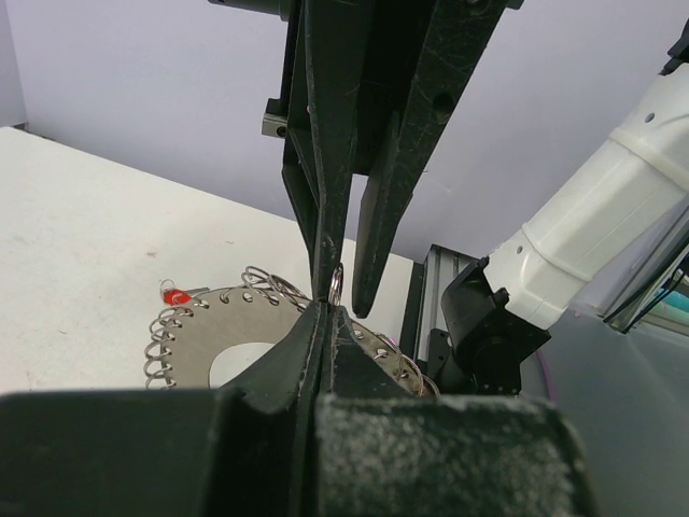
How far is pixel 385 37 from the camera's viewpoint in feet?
0.473

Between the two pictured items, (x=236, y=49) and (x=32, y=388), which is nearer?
(x=32, y=388)

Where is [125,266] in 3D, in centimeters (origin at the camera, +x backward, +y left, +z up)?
(-48.3, 24.9, -0.4)

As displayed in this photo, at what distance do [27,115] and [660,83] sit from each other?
0.901 metres

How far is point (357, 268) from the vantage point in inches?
6.29

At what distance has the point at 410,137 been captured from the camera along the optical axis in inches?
5.73

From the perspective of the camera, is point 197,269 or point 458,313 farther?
point 197,269

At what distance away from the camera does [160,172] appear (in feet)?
2.399

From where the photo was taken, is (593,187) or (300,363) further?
(593,187)

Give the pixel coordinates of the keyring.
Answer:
[174,312]

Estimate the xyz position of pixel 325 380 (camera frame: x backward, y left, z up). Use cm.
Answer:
(-8.2, 0.3, -2.3)

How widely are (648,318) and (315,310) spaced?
2.411ft

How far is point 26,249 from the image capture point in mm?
468

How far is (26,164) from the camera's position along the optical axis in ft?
1.993

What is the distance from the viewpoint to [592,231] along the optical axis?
0.302 meters

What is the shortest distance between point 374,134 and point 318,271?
0.181ft

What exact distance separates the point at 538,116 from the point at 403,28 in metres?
0.490

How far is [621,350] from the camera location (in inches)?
23.08
